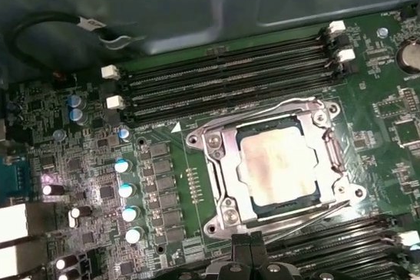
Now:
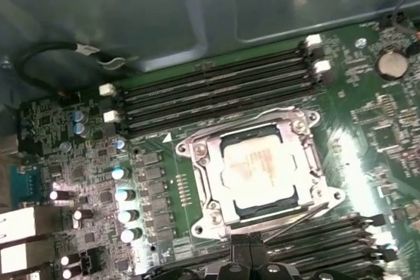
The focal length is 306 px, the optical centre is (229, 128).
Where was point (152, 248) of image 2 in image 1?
[159, 249]
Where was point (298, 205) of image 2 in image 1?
[319, 202]
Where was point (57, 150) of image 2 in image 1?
[49, 139]
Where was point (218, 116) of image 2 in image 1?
[232, 106]
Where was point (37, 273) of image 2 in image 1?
[28, 279]
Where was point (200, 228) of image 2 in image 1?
[212, 228]
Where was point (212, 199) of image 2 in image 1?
[227, 196]
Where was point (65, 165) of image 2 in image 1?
[59, 156]
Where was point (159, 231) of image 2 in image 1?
[167, 230]
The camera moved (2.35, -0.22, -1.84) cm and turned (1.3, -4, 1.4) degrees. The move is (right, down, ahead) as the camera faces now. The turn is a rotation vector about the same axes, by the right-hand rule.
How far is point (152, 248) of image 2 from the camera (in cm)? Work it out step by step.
In image 1: (159, 249)
Lens distortion: small
Corrected for the turn = (159, 249) rotated by (-1.3, 4, -1.4) degrees = (184, 257)
Parallax in x = 184 - 152 = 32 px
Pixels from centre = 184 - 229 = -45 px
Depth = (focal length × move right - pixels from centre × move ahead) / parallax = (306 × 2.35 - (-45) × (-1.84)) / 32 = (719.1 - 82.8) / 32 = 636.3 / 32 = 19.9 cm
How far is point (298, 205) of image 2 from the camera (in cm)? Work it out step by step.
In image 1: (319, 202)
Lens distortion: small
Corrected for the turn = (319, 202) rotated by (-1.3, 4, -1.4) degrees = (345, 209)
Parallax in x = 345 - 298 = 47 px
Pixels from centre = 345 - 229 = 116 px
Depth = (focal length × move right - pixels from centre × move ahead) / parallax = (306 × 2.35 - 116 × (-1.84)) / 47 = (719.1 - (-213.44)) / 47 = 932.54 / 47 = 19.8 cm
